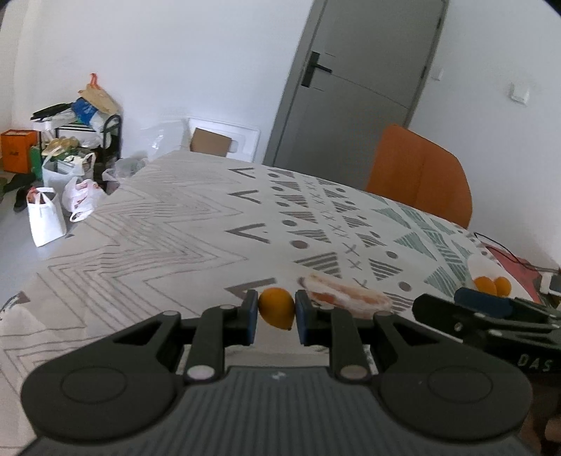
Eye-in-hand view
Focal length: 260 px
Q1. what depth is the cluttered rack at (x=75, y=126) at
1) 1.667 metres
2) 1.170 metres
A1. 2

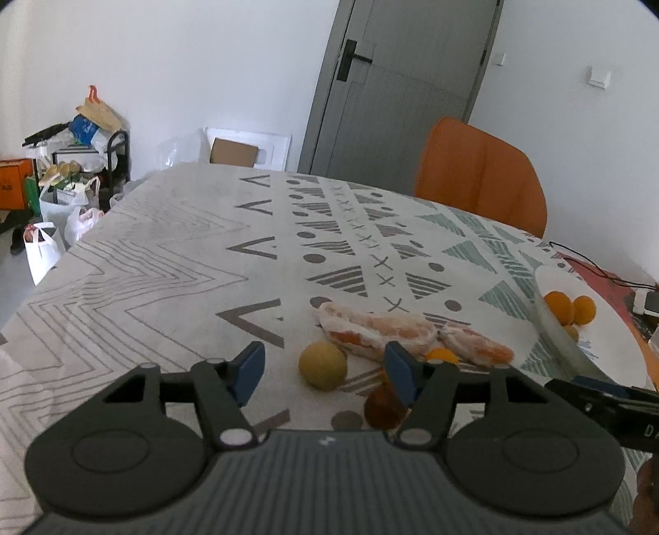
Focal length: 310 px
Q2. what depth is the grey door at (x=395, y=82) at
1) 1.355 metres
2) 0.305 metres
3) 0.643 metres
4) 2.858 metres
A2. 1

